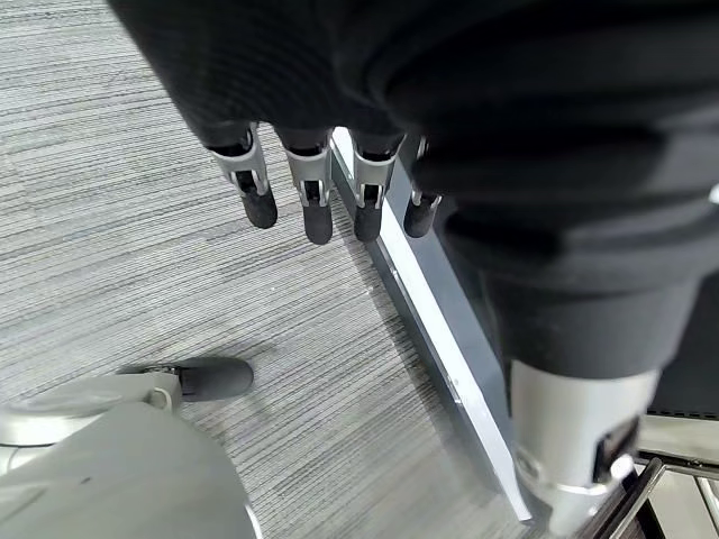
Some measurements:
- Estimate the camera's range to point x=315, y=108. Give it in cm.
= 7.3
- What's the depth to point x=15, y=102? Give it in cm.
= 46.0
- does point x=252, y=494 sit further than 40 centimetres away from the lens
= yes
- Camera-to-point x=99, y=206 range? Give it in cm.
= 48.4
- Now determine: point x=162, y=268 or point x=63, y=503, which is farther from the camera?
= point x=162, y=268
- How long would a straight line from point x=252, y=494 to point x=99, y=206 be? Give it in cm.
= 45.9
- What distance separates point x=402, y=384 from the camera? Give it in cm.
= 61.9
